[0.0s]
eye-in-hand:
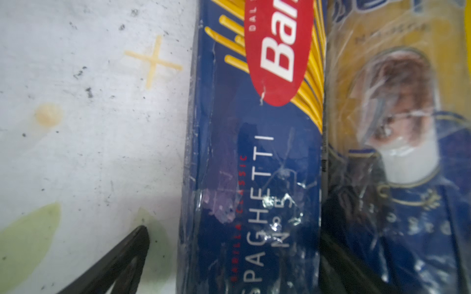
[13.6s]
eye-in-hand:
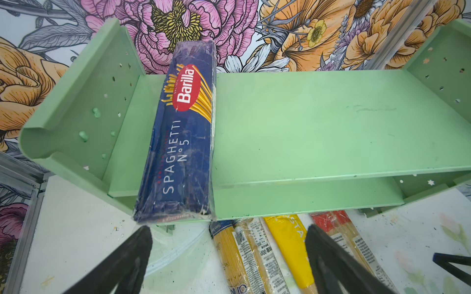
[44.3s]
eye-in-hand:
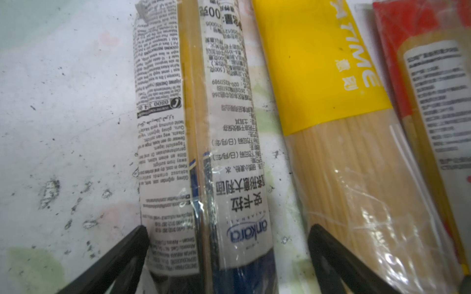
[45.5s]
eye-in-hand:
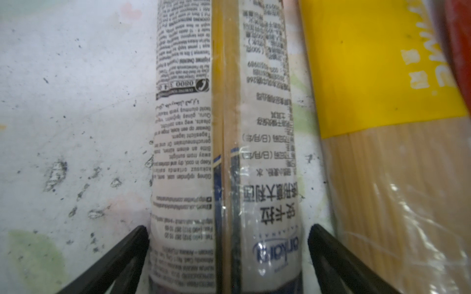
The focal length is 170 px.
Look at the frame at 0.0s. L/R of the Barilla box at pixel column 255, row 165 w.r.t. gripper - Right.
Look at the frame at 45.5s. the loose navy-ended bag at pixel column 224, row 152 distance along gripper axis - 5 mm.
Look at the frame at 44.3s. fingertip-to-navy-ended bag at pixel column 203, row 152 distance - 47 mm.
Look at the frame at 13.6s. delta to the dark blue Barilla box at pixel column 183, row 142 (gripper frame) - 42 mm to the left; 17 mm up; 77 mm forward.
